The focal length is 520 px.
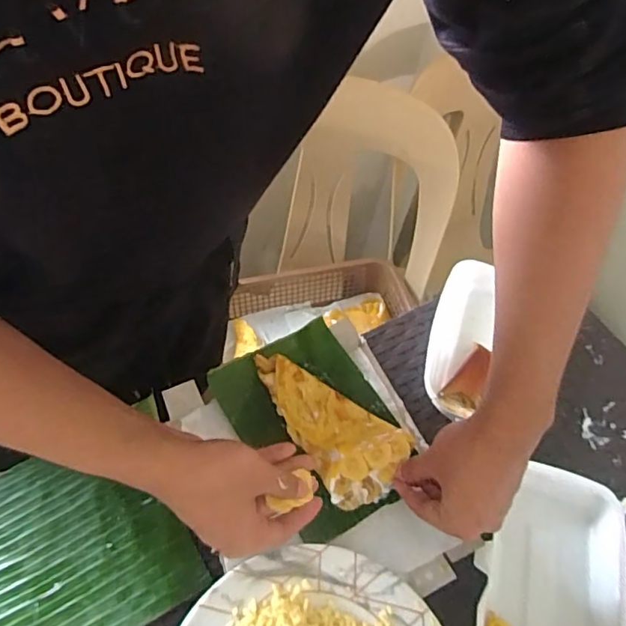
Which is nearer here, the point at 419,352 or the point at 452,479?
the point at 452,479

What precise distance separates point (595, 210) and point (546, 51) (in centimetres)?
10.2

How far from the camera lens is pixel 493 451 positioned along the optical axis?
14.43 inches

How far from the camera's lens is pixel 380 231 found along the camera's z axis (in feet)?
4.068

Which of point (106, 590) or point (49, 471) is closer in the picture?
point (106, 590)

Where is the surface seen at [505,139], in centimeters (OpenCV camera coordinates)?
(12.8, -11.6, 34.8)

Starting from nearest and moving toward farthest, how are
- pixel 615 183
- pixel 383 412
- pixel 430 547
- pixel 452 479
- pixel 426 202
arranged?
pixel 615 183
pixel 452 479
pixel 430 547
pixel 383 412
pixel 426 202

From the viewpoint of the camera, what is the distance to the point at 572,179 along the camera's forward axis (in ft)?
1.029

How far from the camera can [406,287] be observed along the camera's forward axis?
2.904 feet

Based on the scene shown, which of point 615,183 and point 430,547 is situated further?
point 430,547

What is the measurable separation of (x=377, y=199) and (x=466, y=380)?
76.2 centimetres

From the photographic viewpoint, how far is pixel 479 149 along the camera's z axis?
3.057 feet

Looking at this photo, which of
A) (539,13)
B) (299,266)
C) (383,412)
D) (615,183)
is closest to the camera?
(539,13)

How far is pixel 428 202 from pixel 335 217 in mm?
167

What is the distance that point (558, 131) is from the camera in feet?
0.988

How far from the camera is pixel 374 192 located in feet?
3.924

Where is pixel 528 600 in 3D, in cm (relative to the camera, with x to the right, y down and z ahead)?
(17.5, 23.3, 43.9)

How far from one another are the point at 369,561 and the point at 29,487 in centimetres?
29.3

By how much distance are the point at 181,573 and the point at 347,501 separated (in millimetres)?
149

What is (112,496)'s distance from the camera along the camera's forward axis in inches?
17.68

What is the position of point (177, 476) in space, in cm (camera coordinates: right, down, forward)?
(-8.2, 9.9, 31.8)

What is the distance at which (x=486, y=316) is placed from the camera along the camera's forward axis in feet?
1.927

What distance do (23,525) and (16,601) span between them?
0.055 metres
